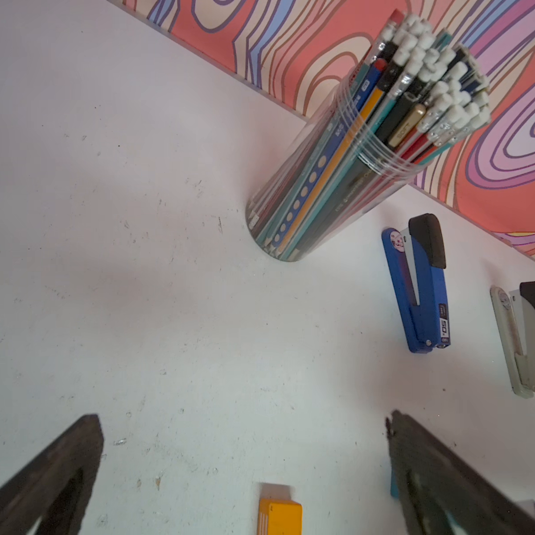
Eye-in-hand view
Per the wrist feed, pointing the jaws at the yellow block near (281, 515) needs a move down.
